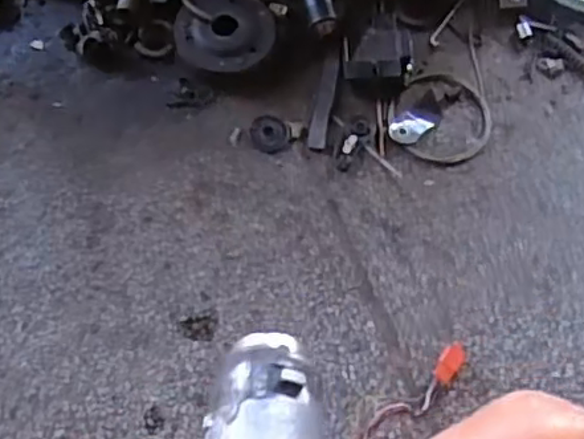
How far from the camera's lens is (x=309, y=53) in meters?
0.76

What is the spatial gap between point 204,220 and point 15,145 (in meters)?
0.20

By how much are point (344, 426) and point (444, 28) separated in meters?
0.42

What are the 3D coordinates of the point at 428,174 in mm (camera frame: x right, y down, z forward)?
(132, -45, 728)

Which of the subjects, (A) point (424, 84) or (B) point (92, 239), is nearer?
(B) point (92, 239)

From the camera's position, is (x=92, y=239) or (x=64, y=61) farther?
(x=64, y=61)

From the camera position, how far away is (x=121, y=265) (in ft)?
2.20

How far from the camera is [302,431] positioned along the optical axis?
0.13 metres

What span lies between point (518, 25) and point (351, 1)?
17.8 centimetres

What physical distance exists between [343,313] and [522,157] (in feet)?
0.80

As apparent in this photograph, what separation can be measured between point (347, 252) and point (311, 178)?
0.267 feet

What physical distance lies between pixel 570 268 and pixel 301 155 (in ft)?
0.89

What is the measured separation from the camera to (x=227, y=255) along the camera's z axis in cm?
68.3

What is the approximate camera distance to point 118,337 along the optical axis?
644 millimetres

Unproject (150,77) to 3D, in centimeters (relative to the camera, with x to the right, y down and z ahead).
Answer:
(-14.6, -14.6, 74.4)

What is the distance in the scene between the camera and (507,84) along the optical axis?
77.3 cm

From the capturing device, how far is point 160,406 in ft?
2.06

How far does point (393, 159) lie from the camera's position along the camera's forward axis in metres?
0.73

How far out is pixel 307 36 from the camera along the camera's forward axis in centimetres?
76.0

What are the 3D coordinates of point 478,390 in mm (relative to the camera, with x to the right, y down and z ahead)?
(158, 144, 648)
